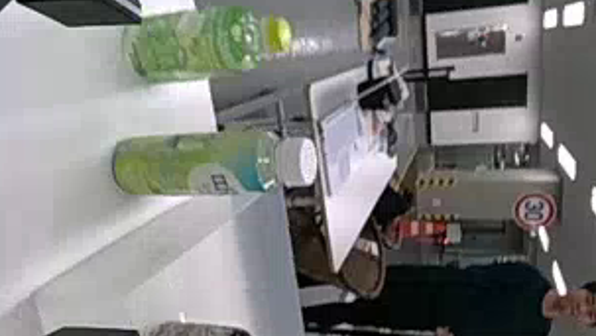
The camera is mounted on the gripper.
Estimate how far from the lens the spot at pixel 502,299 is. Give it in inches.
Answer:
73.5in
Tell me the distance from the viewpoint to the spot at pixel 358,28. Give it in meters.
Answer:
4.578m
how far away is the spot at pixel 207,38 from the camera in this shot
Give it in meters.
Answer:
0.384m
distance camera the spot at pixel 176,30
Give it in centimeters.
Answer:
39.5cm
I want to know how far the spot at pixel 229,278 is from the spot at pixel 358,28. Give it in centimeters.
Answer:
440.6cm
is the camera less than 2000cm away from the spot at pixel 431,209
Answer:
yep
